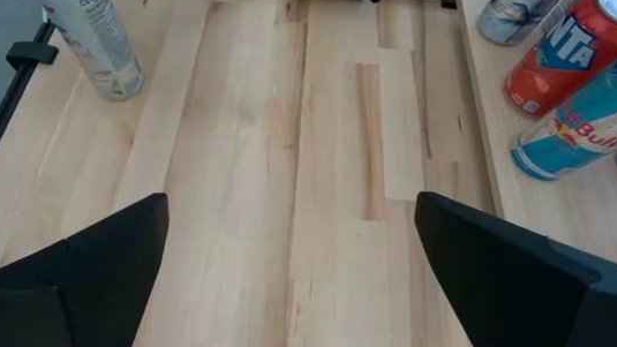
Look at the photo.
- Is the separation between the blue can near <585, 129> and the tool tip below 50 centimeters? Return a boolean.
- true
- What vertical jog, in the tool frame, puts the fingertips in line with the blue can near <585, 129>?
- 3.6 centimeters down
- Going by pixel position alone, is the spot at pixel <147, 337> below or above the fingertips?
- below
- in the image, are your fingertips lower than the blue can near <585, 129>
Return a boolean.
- true
